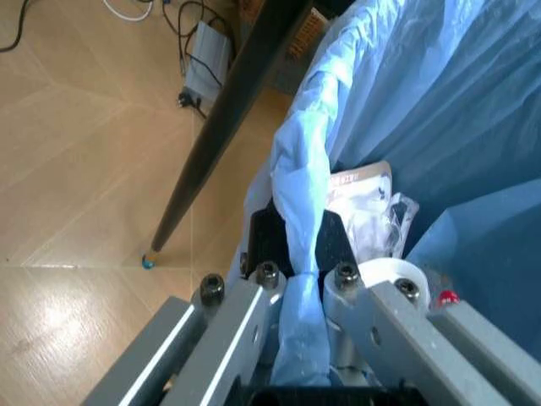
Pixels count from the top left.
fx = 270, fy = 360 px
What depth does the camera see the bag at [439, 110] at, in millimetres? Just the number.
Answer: 199
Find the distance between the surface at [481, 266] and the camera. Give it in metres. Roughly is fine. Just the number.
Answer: 0.20
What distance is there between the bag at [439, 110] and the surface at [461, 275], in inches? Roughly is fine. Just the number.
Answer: 4
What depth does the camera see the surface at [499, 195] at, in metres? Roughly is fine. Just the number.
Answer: 0.18
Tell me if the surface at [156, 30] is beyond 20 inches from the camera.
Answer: yes
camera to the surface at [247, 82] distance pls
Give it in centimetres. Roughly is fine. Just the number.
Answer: 34
